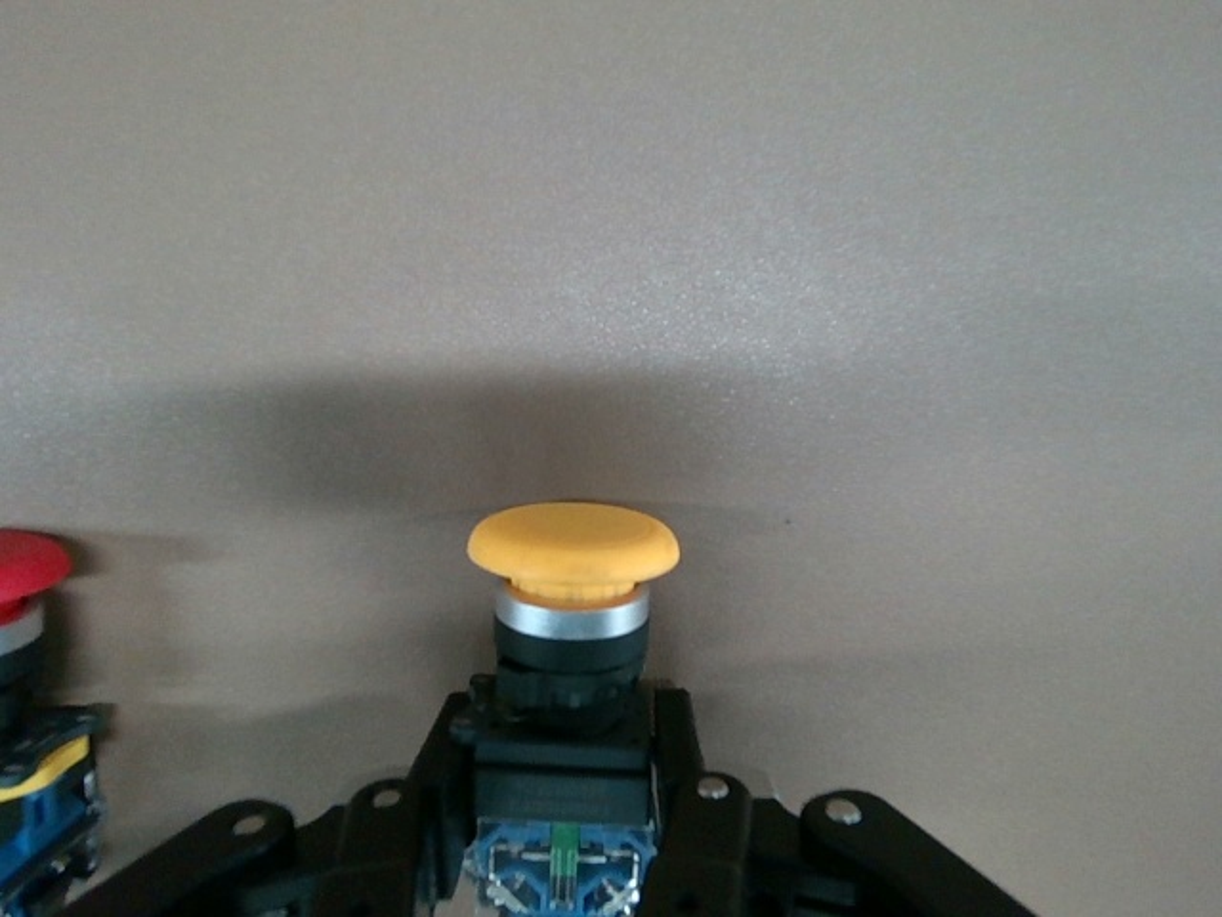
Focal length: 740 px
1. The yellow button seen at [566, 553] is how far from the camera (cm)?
The depth is 13.8 cm.
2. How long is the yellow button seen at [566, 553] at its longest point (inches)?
Roughly 1.6 in.
